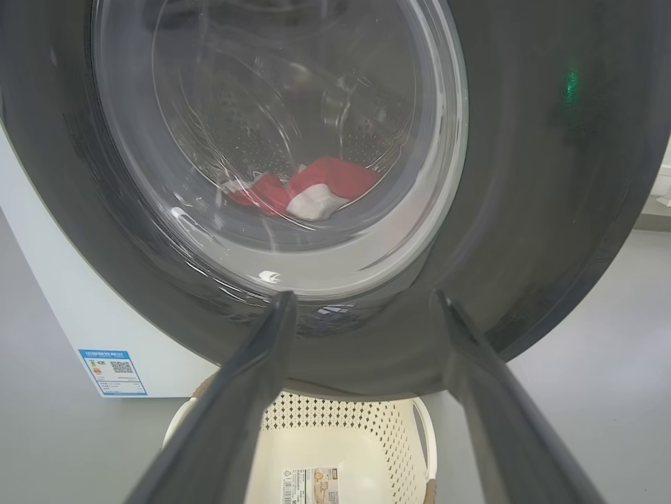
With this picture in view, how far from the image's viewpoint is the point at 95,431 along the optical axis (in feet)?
1.805

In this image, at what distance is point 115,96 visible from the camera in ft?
1.135

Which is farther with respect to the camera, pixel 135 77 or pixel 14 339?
pixel 14 339

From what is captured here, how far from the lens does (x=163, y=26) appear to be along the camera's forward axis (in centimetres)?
34.3

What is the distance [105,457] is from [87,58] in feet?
1.774

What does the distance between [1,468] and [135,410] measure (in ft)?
0.610

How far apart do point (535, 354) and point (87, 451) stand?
0.868 meters

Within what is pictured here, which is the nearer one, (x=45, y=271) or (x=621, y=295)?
(x=45, y=271)

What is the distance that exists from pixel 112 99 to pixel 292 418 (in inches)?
19.21

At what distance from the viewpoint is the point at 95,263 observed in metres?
0.379

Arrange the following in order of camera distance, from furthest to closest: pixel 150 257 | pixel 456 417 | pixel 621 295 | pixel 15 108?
pixel 621 295 → pixel 456 417 → pixel 150 257 → pixel 15 108

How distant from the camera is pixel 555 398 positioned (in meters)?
0.633

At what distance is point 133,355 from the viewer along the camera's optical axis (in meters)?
0.513

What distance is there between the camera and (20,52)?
0.274 meters

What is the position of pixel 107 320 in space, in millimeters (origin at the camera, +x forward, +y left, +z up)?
(473, 306, -93)

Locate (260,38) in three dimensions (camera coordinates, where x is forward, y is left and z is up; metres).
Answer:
(0.372, 0.079, 0.225)

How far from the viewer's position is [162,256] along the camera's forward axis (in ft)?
1.280

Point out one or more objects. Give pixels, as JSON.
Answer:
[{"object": "glass", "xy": [327, 185]}]
